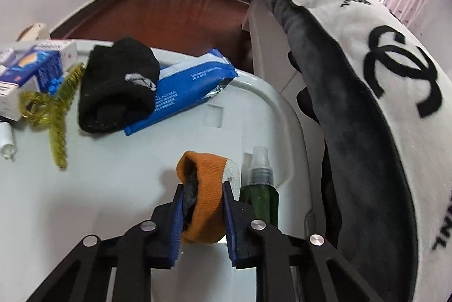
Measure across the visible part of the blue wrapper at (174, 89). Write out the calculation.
Physical size ≈ 4.3 cm
Edge pixels: (165, 67), (184, 111)
Size in the image = sqrt((184 - 165)^2 + (111 - 67)^2) = 48 px
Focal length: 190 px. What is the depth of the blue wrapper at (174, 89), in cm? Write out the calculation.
Distance from the camera = focal length * physical size / size in the image = 190 * 4.3 / 48 = 17.0 cm
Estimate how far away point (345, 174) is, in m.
0.121
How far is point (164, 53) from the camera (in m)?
0.204
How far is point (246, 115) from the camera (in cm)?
19.5
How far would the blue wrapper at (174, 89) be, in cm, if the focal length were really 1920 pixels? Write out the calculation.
Distance from the camera = focal length * physical size / size in the image = 1920 * 4.3 / 48 = 172.0 cm
